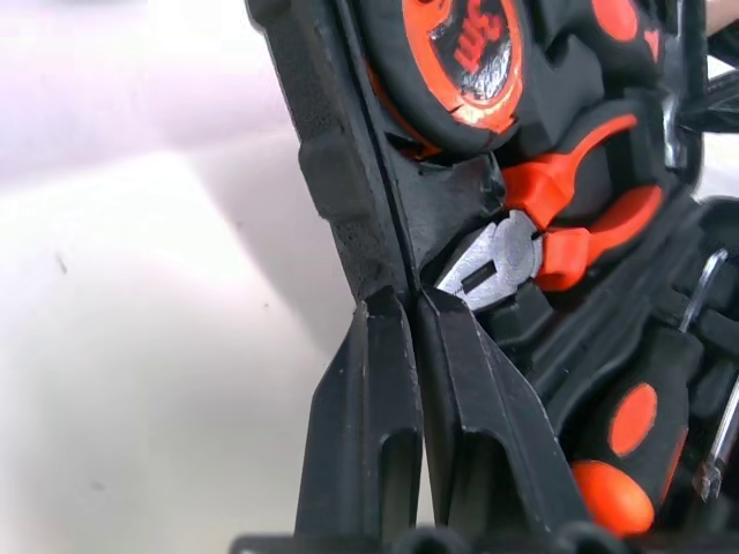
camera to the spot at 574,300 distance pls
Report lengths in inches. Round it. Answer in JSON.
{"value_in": 5}
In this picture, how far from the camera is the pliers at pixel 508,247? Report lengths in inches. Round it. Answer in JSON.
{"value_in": 5}
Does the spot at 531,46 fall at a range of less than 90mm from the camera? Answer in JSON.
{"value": false}
